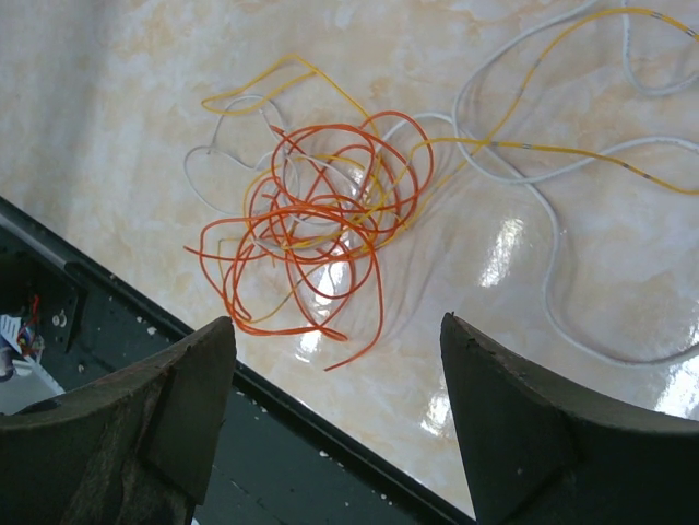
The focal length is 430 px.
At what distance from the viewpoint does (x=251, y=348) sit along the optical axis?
0.309m

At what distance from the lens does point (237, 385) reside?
1.034 feet

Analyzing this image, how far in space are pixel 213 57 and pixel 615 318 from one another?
0.320 metres

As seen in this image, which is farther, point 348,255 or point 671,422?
point 348,255

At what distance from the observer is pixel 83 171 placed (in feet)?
1.347

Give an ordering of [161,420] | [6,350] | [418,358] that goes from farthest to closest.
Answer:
1. [6,350]
2. [418,358]
3. [161,420]

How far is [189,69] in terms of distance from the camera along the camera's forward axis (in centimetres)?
33.7

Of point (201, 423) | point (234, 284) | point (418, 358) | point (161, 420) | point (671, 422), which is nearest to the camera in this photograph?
point (671, 422)

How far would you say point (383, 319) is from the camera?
0.258m

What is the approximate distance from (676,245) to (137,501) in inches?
8.72

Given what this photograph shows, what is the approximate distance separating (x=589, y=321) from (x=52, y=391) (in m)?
0.486

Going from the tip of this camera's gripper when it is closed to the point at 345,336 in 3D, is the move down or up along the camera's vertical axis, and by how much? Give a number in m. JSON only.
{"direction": "down", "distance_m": 0.024}

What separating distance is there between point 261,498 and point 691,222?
0.302 m

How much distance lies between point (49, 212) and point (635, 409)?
0.523 metres

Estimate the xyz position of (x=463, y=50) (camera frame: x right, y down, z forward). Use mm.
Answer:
(63, -118, 233)

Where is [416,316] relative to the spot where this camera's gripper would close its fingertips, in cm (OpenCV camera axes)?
(4.3, 0.9, 9.9)

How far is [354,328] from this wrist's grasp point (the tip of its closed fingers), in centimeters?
12.1

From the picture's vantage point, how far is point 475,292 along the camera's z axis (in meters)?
0.231

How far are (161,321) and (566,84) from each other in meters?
0.333

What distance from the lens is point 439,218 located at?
0.790ft

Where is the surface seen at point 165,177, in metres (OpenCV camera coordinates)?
(-0.152, -0.073, 0.353)

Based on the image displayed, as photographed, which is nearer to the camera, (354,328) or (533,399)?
(533,399)

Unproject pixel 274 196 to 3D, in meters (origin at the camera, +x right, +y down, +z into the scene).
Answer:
(-0.052, -0.048, 0.296)

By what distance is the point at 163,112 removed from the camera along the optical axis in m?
0.353

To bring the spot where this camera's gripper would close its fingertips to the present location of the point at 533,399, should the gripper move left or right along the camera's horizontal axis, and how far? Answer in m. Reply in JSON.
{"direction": "right", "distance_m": 0.038}

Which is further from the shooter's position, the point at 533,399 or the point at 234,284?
the point at 234,284

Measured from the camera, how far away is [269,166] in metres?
0.299
